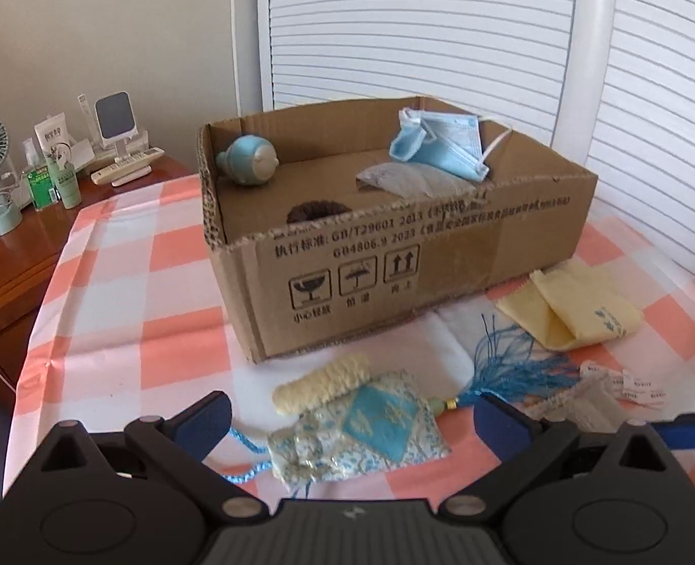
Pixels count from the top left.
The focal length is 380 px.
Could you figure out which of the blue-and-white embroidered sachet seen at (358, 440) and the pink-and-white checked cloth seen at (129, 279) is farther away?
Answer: the pink-and-white checked cloth
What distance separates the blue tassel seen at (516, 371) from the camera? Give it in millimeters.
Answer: 191 millimeters
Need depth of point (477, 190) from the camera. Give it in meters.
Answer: 0.184 meters
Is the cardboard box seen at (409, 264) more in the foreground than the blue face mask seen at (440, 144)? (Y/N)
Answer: Y
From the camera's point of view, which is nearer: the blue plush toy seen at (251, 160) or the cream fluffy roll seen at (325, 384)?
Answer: the cream fluffy roll
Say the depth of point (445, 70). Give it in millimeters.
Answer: 527 millimeters
